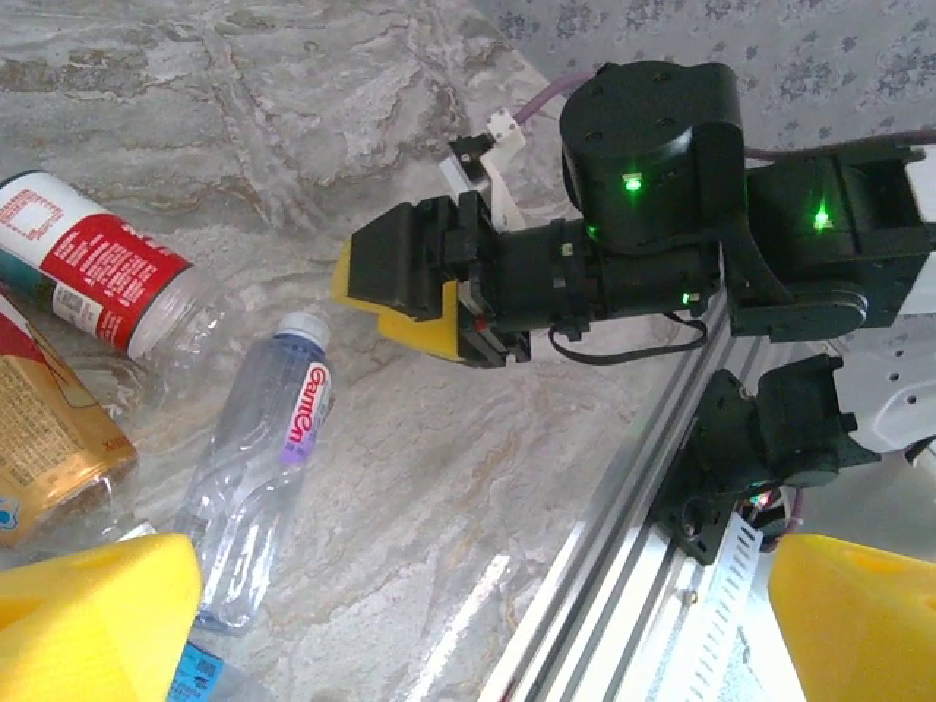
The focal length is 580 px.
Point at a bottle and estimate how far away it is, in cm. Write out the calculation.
Location: (249, 474)
Edge pixels: (197, 624), (304, 313)
Span in pixels = sqrt((304 - 197)^2 + (624 - 313)^2) = 329 px
Actual span ≈ 17.7 cm
Distance = focal length * actual span / span in pixels = 580 * 17.7 / 329 = 31.2 cm
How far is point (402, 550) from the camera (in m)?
0.370
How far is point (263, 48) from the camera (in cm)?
47.8
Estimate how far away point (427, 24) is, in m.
0.593
